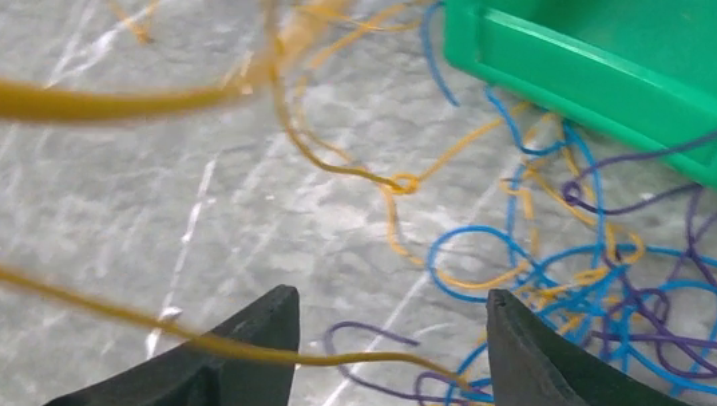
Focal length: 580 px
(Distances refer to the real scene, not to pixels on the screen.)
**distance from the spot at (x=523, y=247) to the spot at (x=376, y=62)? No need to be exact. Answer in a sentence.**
The distance separating the spot at (x=523, y=247) and the spot at (x=376, y=62) is roughly 0.11 meters.

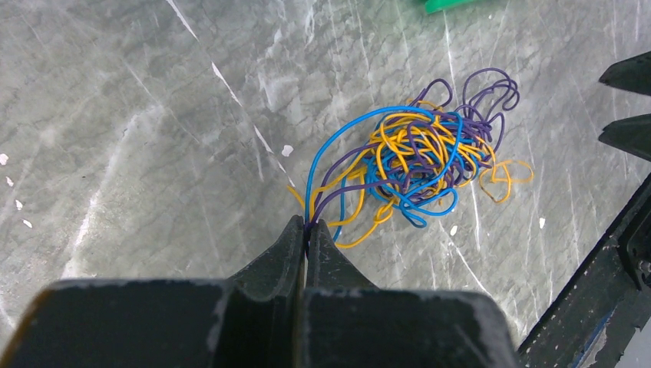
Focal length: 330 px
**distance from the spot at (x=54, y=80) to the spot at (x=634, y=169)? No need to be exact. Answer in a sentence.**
The distance separating the spot at (x=54, y=80) and the spot at (x=634, y=169) is roughly 0.51 meters.

